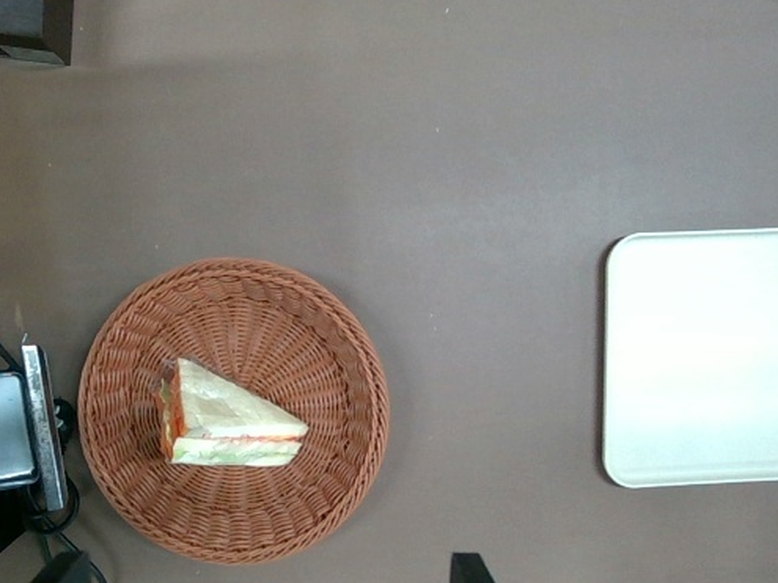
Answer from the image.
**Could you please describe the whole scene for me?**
A round, reddish-brown wicker basket holding a wedge-shaped sandwich sits on a plain grey-brown surface. A white tray with rounded corners is on the right, partly out of view. Dark and metallic parts with some cables show at the left edge, and other dark objects are partly visible at the top left and bottom.

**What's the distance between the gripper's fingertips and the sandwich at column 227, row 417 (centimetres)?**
37.4 centimetres

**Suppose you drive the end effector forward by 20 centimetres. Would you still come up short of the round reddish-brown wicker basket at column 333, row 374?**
yes

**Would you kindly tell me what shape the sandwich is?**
A triangular wedge

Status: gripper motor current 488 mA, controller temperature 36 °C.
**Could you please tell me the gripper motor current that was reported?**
The reported gripper motor current is 488 mA.

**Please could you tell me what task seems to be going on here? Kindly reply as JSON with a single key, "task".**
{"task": "possibly moving a sandwich between a wicker basket and a white tray"}

